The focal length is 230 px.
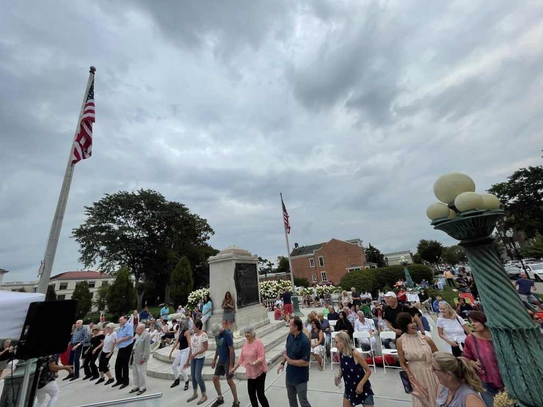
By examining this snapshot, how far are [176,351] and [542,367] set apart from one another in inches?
405

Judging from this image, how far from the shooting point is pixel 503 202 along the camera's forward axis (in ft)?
133

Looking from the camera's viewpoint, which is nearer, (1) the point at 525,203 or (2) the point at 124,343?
(2) the point at 124,343

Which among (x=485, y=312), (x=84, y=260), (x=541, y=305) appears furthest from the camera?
(x=84, y=260)

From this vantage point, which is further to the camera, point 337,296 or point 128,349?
point 337,296

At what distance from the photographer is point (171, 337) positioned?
39.0 ft

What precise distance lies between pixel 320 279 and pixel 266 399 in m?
48.2

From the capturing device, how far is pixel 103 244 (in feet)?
106

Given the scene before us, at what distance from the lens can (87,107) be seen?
23.8 feet

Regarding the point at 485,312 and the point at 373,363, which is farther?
the point at 373,363

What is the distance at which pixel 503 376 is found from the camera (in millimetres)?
2568

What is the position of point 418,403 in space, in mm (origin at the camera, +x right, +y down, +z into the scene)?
(2088, 2850, 3304)

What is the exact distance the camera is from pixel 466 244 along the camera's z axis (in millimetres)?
3024

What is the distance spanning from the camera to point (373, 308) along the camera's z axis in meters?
12.2

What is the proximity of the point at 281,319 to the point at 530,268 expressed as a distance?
27.2m

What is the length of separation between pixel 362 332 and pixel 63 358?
35.4 ft

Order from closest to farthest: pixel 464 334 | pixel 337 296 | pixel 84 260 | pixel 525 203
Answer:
1. pixel 464 334
2. pixel 337 296
3. pixel 84 260
4. pixel 525 203

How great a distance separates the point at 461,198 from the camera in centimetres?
293

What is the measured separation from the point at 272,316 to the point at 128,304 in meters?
21.8

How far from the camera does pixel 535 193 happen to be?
38.0 metres

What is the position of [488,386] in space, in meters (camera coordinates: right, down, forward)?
(2.87, 2.43, 3.07)

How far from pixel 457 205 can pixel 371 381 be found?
5196 millimetres

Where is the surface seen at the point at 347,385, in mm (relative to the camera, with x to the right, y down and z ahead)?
(1148, 2785, 3539)
